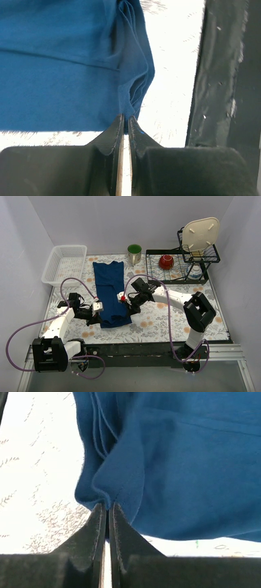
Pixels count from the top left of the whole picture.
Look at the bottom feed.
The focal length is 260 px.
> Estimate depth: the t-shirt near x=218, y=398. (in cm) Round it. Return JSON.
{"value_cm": 21}
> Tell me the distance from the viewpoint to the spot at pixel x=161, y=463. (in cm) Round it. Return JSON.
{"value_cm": 21}
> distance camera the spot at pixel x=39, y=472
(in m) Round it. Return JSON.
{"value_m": 0.23}
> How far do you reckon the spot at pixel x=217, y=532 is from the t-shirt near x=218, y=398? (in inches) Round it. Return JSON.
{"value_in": 4}
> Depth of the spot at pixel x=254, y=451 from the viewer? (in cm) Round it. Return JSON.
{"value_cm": 20}
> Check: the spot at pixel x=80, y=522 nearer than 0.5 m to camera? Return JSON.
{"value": true}
